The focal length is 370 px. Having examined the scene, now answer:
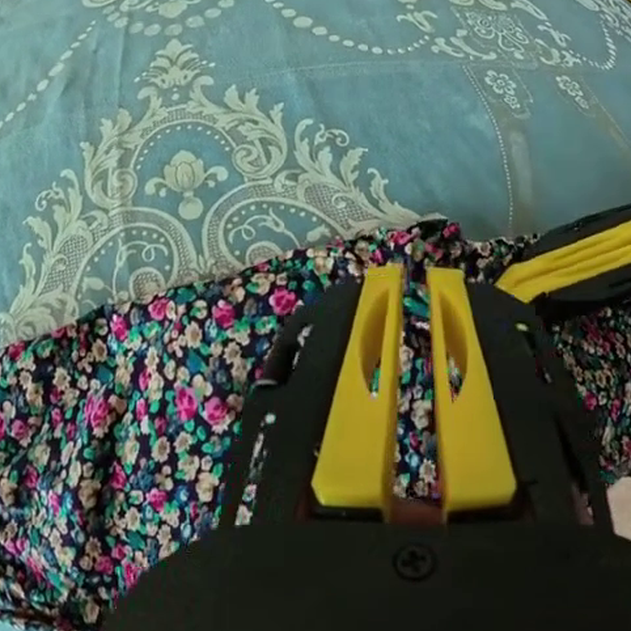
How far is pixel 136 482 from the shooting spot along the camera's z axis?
0.249 metres

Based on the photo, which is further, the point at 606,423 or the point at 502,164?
the point at 502,164

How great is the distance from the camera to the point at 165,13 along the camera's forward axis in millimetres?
366

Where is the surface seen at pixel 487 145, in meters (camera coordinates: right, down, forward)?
(0.181, -0.187, 0.344)

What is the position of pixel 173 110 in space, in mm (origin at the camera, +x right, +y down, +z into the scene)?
(-156, -200, 336)

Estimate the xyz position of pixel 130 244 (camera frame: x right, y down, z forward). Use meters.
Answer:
(-0.164, -0.058, 0.305)

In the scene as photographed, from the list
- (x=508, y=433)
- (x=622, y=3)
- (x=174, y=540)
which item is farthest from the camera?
(x=622, y=3)

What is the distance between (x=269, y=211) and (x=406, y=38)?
298 millimetres

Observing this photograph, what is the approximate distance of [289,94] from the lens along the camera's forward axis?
34.5 cm

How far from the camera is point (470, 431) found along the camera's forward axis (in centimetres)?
7.0

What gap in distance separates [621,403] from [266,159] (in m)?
0.404

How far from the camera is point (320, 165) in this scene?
32.9 cm

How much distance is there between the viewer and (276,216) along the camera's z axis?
1.040 feet

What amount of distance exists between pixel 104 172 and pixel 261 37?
23.2 cm

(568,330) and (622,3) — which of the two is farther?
(622,3)

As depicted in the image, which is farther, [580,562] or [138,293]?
[138,293]

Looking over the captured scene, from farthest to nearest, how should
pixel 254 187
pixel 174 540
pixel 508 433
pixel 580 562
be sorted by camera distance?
pixel 254 187, pixel 174 540, pixel 508 433, pixel 580 562

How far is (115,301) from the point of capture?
29.5 cm

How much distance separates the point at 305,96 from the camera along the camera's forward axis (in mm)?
345

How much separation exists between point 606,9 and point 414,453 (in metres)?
0.967

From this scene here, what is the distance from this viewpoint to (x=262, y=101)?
1.121 feet

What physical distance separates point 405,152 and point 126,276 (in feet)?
0.927

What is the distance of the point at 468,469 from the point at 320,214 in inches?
11.12
